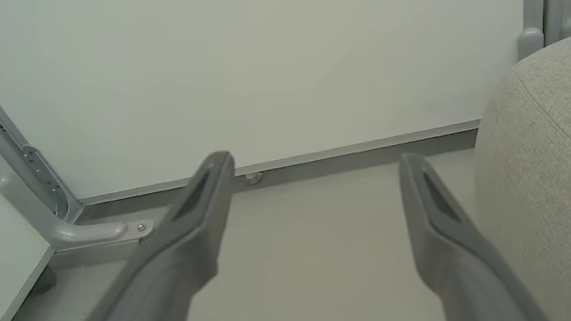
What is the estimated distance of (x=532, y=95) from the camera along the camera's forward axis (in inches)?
14.70

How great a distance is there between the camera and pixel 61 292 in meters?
0.856

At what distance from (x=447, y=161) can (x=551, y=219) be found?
0.506 metres

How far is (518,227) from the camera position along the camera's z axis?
0.367 meters

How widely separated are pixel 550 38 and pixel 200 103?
0.614m

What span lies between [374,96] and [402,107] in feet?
0.192

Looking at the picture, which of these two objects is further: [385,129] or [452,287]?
[385,129]

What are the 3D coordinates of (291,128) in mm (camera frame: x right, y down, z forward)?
(13, -62, 797)

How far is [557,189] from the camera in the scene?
312mm

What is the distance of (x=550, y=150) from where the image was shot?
328 mm

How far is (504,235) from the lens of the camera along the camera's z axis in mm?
414

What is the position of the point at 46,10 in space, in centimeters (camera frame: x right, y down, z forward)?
(-40.0, -25.1, 68.4)

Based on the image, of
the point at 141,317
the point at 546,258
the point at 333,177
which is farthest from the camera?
the point at 333,177

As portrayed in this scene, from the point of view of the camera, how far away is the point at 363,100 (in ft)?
2.454

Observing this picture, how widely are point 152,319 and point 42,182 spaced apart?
96.7 cm

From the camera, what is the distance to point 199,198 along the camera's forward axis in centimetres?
9.6

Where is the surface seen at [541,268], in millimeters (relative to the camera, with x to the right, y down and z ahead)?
(207, 87, 331)

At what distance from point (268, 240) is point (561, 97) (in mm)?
561

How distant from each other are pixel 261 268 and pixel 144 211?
1.148ft

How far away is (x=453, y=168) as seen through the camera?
786 millimetres

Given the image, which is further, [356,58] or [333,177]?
[333,177]

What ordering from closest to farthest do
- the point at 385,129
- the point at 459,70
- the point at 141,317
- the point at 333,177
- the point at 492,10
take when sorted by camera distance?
1. the point at 141,317
2. the point at 492,10
3. the point at 459,70
4. the point at 385,129
5. the point at 333,177

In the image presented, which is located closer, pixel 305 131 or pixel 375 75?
pixel 375 75
